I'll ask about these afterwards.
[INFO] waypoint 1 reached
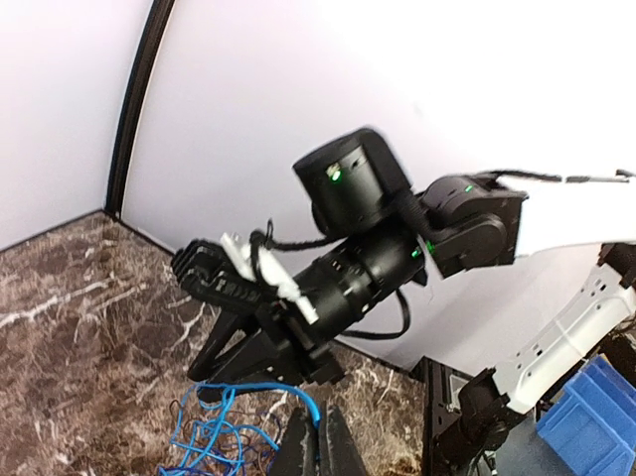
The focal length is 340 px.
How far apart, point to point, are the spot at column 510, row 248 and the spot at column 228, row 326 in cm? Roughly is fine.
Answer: The actual distance between the spot at column 510, row 248 and the spot at column 228, row 326 is close to 22cm.
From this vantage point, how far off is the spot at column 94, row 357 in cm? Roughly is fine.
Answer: Looking through the camera, the spot at column 94, row 357 is about 34cm away.
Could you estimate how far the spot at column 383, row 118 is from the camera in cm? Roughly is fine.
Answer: The spot at column 383, row 118 is at a depth of 49cm.
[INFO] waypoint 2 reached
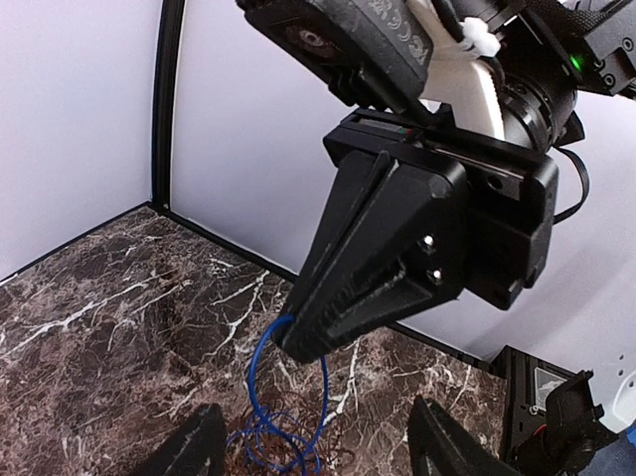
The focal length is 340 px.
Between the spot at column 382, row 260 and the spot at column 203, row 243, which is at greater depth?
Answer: For the spot at column 382, row 260 versus the spot at column 203, row 243, the deeper object is the spot at column 203, row 243.
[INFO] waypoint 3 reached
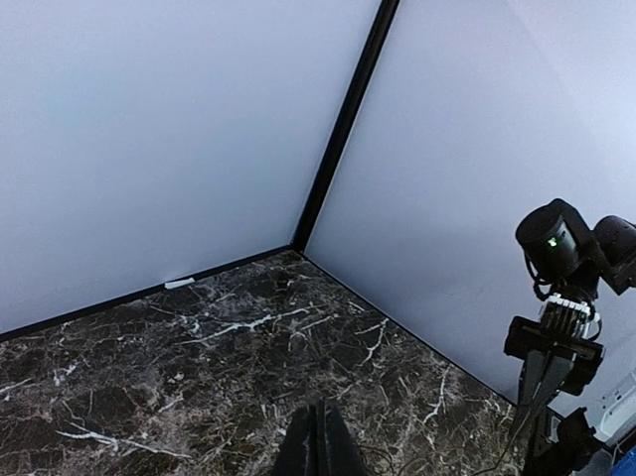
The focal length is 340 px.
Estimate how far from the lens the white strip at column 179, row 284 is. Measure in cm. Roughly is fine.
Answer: The camera depth at the white strip at column 179, row 284 is 61cm.
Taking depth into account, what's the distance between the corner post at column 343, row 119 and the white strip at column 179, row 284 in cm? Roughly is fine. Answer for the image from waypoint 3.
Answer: The corner post at column 343, row 119 and the white strip at column 179, row 284 are 51cm apart.
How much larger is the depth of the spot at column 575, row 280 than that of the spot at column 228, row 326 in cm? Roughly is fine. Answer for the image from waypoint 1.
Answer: The distance from the camera to the spot at column 575, row 280 exceeds that to the spot at column 228, row 326 by 25cm.
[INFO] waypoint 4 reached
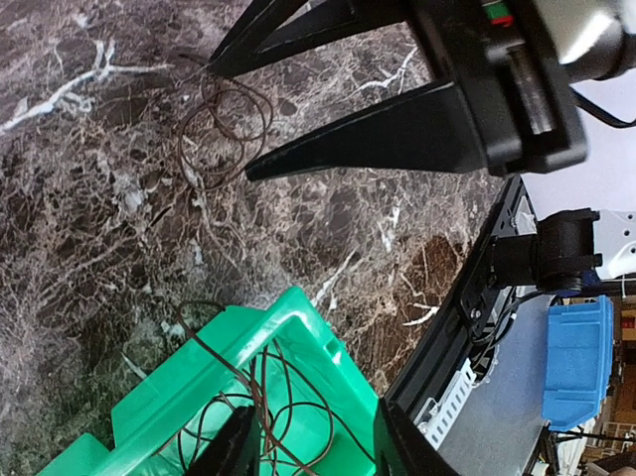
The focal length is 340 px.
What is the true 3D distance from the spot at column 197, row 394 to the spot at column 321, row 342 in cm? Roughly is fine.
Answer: The distance from the spot at column 197, row 394 to the spot at column 321, row 342 is 6cm.
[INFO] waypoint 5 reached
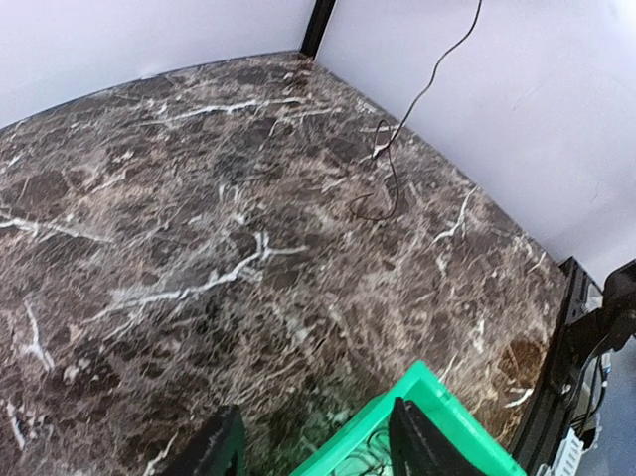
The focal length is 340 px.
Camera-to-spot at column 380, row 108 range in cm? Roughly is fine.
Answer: The distance between the lens and the spot at column 380, row 108 is 60cm.
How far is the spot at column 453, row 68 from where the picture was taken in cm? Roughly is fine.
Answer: In camera coordinates, the spot at column 453, row 68 has a depth of 54cm.
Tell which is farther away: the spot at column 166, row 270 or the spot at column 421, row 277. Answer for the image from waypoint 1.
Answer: In terms of distance to the camera, between the spot at column 166, row 270 and the spot at column 421, row 277 the larger belongs to the spot at column 166, row 270.
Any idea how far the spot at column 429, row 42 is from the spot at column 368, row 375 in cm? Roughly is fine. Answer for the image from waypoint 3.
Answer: Between the spot at column 429, row 42 and the spot at column 368, row 375, the distance is 68cm.
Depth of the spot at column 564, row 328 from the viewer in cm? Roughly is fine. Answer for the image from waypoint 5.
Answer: The distance from the camera to the spot at column 564, row 328 is 39cm.
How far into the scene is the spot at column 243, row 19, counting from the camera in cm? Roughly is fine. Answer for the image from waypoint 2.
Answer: The distance between the lens and the spot at column 243, row 19 is 45cm.
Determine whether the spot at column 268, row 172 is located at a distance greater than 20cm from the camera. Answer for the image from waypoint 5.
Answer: Yes
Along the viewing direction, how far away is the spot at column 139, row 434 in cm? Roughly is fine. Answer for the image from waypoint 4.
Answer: The camera is separated from the spot at column 139, row 434 by 10cm.
